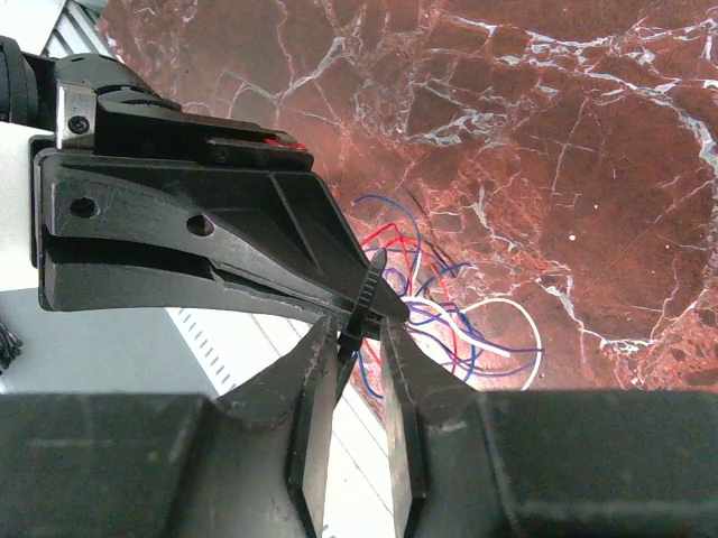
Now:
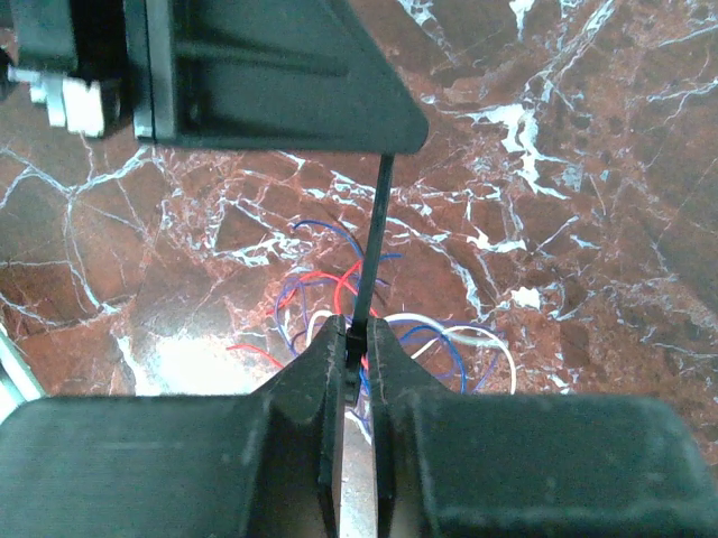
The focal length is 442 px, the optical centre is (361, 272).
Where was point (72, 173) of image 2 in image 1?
[276, 80]
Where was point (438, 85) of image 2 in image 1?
out of view
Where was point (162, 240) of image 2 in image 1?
[357, 131]
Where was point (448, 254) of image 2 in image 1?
[675, 107]
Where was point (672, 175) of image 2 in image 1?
out of view
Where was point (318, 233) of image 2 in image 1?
[512, 103]
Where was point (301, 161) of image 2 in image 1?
[491, 28]
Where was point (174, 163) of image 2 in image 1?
[363, 54]
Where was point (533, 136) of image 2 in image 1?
out of view
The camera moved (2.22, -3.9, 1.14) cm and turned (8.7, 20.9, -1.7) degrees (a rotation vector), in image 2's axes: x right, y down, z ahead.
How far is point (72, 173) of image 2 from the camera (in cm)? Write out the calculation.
In image 1: (276, 80)
Lens distortion: small
Without the rotation = (276, 80) rotated by (-8.7, -20.9, 1.7) degrees = (104, 129)
Disparity in y = 129 - 173 = -44 px
Pixels from centre = 129 - 272 = -143 px
Depth = (focal length · move down - pixels from centre · move ahead) / disparity = (442 · (-3.9) - (-143) · 1.14) / (-44) = (-1723.8 - (-163.02)) / (-44) = -1560.78 / (-44) = 35.5 cm
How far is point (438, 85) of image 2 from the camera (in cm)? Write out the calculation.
In image 1: out of view, so can't triangulate
Depth by eye ≈ 33.7 cm
